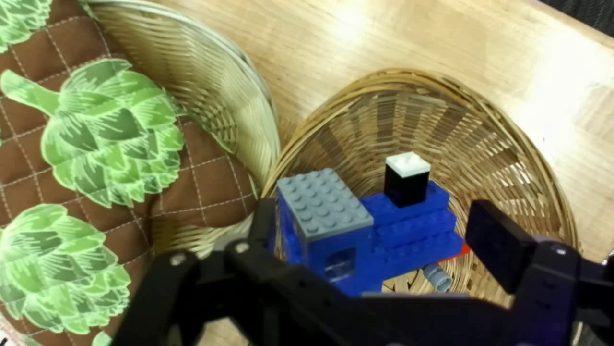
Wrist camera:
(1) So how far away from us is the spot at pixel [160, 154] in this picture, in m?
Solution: 0.188
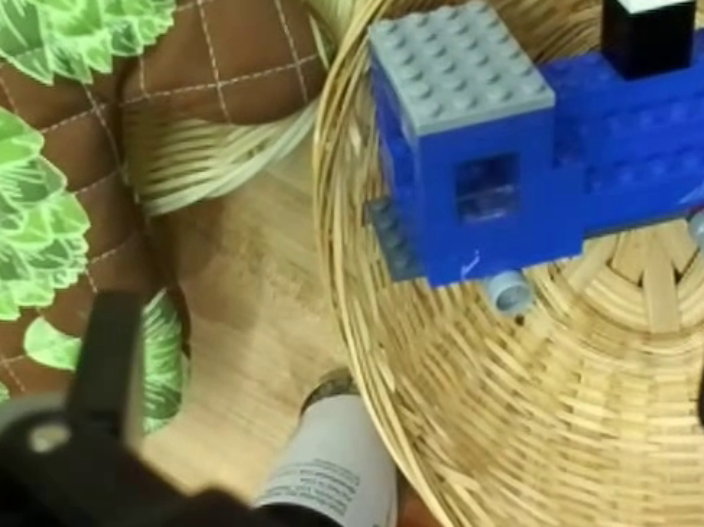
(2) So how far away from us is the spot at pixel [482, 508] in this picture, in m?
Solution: 0.342
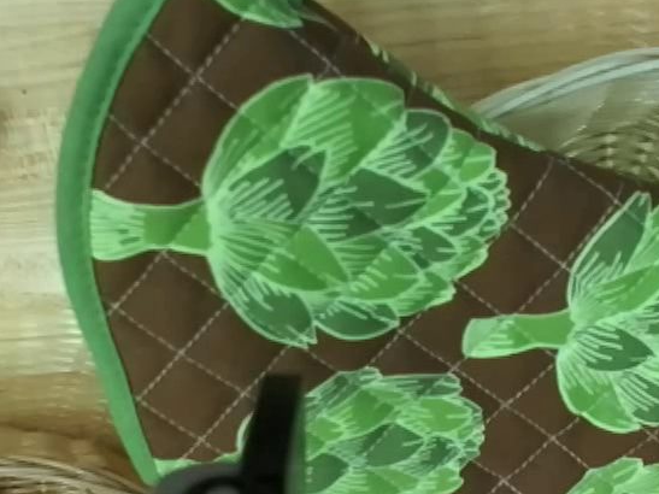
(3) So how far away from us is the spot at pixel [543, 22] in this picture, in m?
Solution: 0.287
